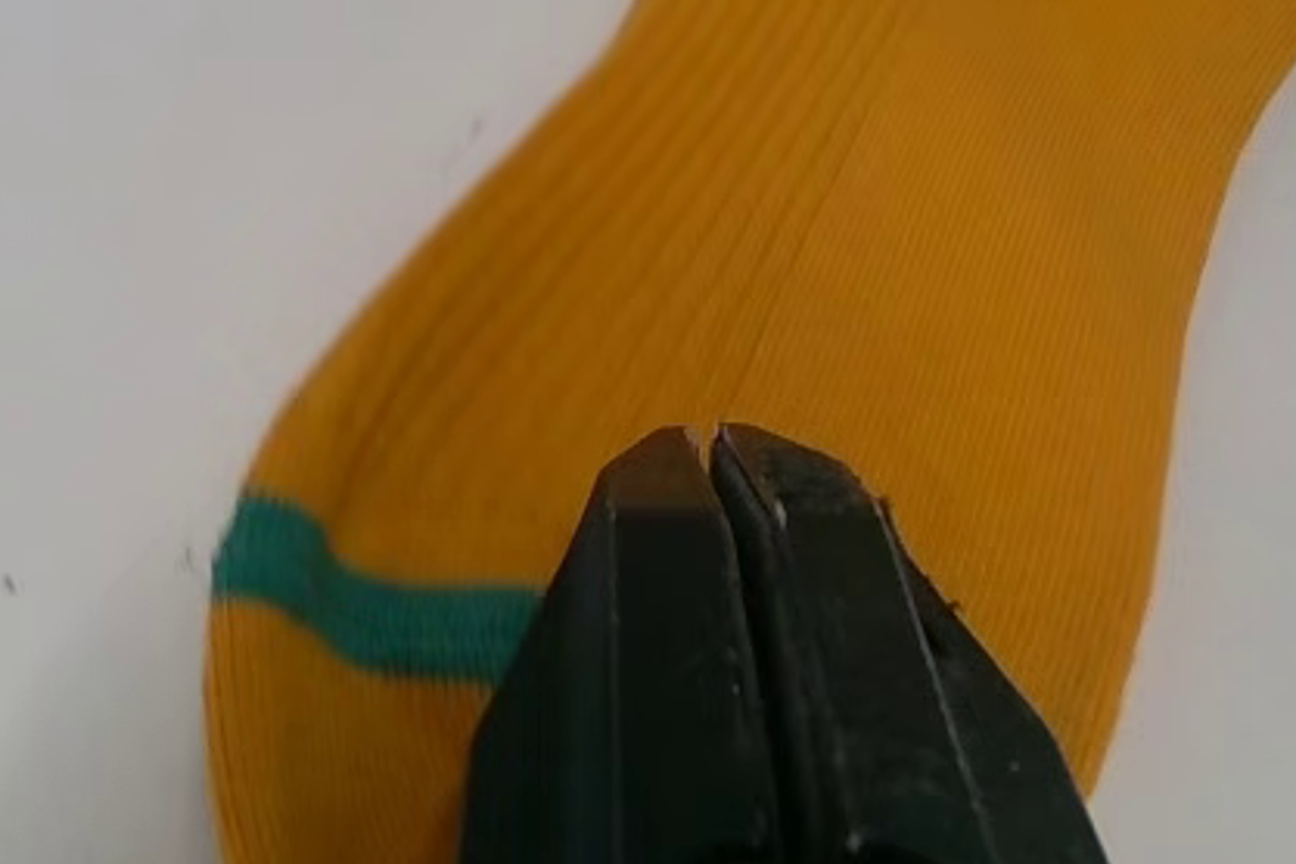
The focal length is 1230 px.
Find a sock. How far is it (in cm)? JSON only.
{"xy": [877, 191], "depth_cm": 13.6}
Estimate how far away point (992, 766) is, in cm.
6.2
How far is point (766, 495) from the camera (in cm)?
7.7
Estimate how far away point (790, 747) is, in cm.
6.2
